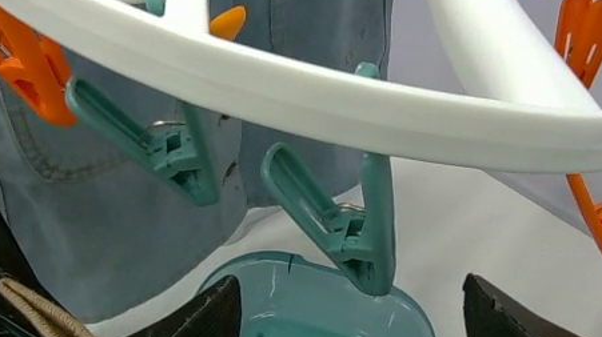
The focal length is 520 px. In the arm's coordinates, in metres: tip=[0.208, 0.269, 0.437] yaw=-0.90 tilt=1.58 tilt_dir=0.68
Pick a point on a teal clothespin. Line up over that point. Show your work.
Teal clothespin: at (354, 236)
Spot straight below the gripper: (349, 289)
Error right in the picture: about 0.000 m
Error up in the picture: about 0.013 m
Picture right, in the arm's axes = (cos(yaw), sin(yaw)) = (cos(-0.90), sin(-0.90)) = (0.622, -0.783)
Picture up, in the arm's axes = (-sin(yaw), cos(yaw)) = (0.783, 0.622)
Move = error right * picture right + error up * picture up = 0.000 * (0.622, -0.783) + 0.013 * (0.783, 0.622) = (0.010, 0.008) m
New position = tip + move = (0.208, 0.269) + (0.010, 0.008) = (0.218, 0.277) m
Length of the move = sqrt(0.010^2 + 0.008^2) = 0.013 m
Lined up already (within 0.02 m)? 0.013 < 0.02, so yes
